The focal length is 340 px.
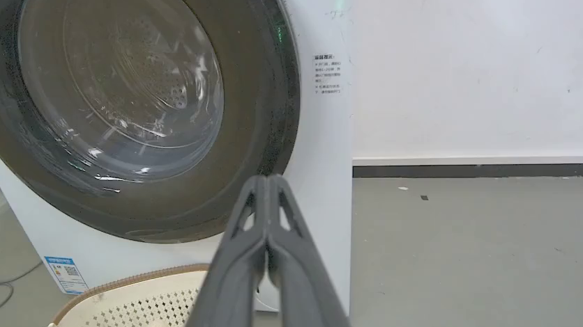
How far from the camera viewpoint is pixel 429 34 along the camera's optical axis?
2.835 ft

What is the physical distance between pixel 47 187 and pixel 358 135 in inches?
30.69

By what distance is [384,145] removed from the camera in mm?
1020

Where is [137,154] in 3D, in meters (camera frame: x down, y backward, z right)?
(-0.014, -0.547, -0.256)

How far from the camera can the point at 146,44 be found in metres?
0.452

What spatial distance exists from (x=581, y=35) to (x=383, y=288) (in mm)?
758

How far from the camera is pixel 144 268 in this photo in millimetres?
625

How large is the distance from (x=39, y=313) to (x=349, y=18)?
0.865 m

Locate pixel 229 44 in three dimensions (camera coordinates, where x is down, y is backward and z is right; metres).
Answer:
(-0.134, -0.380, -0.070)

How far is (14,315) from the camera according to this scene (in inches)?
27.59

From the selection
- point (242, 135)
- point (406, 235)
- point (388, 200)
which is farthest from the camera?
point (388, 200)

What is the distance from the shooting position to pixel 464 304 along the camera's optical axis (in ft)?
2.231

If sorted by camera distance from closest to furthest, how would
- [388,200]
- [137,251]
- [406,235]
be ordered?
[137,251] < [406,235] < [388,200]

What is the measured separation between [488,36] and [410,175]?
0.415m

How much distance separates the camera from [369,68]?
91.8cm

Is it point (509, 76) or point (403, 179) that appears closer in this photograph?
point (509, 76)

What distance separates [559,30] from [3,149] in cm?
117.0

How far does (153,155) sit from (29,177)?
197 millimetres

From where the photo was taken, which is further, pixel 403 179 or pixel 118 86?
pixel 403 179

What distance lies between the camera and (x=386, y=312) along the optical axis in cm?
67.2

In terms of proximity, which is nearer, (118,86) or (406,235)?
(118,86)

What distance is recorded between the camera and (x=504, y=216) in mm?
890

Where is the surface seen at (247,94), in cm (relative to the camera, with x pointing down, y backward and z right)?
(-8.2, -40.5, -5.3)
